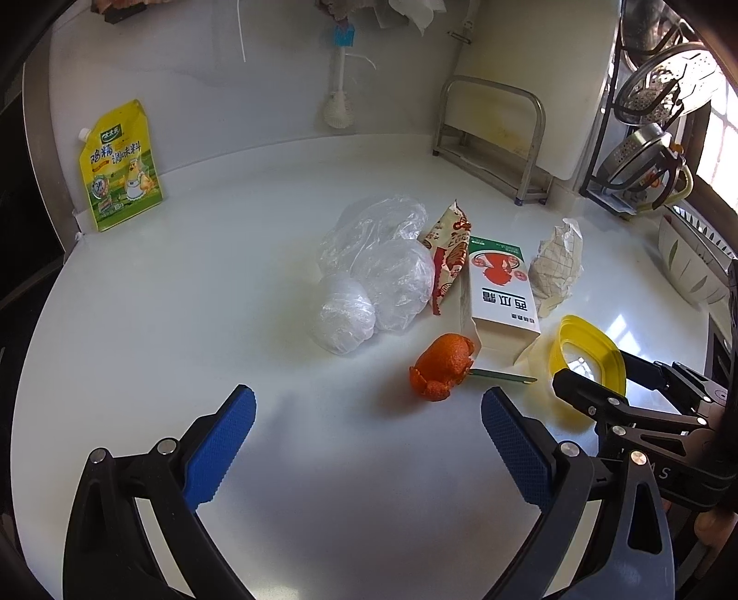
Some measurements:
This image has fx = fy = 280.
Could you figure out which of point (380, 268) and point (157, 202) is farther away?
point (157, 202)
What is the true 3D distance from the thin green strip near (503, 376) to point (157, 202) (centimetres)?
47.0 cm
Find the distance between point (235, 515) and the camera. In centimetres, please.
9.9 cm
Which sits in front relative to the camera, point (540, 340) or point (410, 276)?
point (410, 276)
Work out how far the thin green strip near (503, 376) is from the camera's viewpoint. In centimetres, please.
15.6 cm
